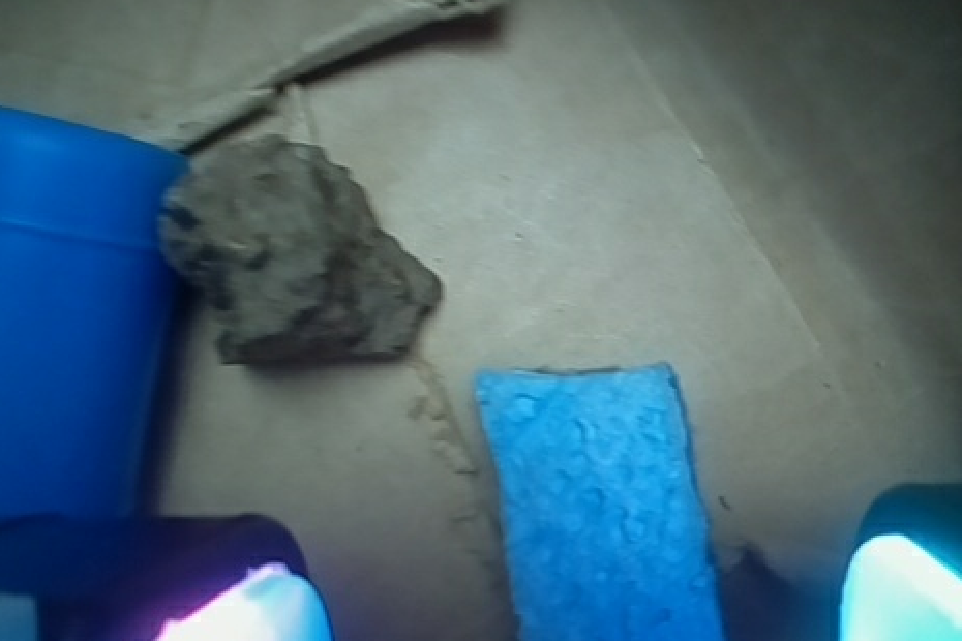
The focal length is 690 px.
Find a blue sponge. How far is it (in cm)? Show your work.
Position in the image: (611, 571)
Opposite edges: (516, 605), (711, 570)
Size in the image = sqrt((711 - 516)**2 + (605 - 570)**2) = 198 px
Real size ~ 2.6 cm
Distance from the camera = focal length * real size / size in the image = 690 * 2.6 / 198 = 9.1 cm
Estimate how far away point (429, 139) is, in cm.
11.9
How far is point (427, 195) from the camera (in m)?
0.12
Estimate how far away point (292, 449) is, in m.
0.11
